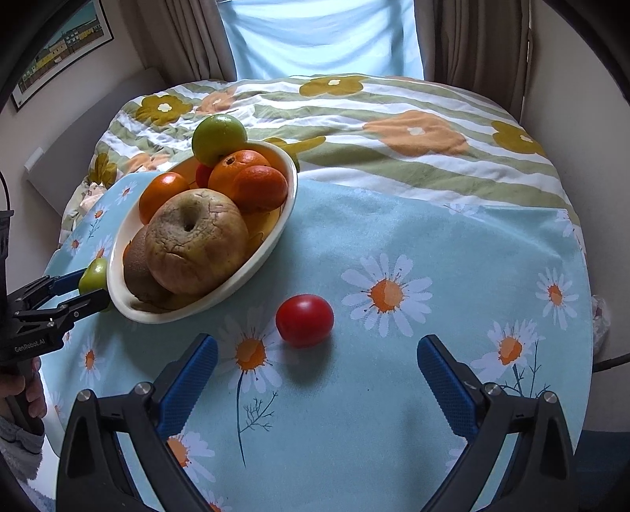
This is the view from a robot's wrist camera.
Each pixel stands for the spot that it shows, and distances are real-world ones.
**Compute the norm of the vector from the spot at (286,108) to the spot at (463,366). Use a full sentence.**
In the real scene, the spot at (286,108) and the spot at (463,366) are separated by 35.4 in, point to point.

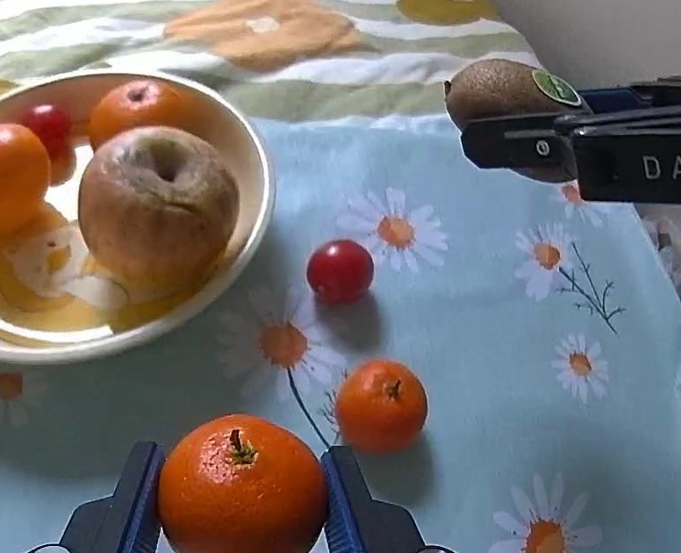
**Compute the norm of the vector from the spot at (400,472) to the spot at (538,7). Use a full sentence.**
In the real scene, the spot at (400,472) and the spot at (538,7) are separated by 42.9 in, point to point.

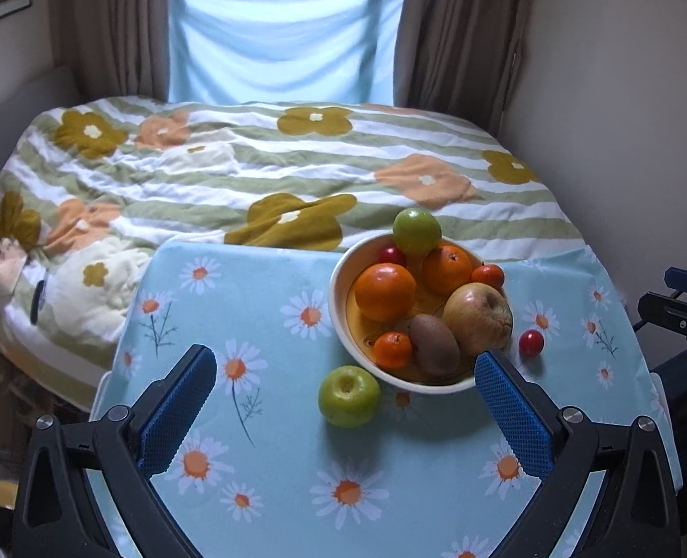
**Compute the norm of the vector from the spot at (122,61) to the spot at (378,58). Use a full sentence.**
In the real scene, the spot at (122,61) and the spot at (378,58) are separated by 48.4 in, point to point.

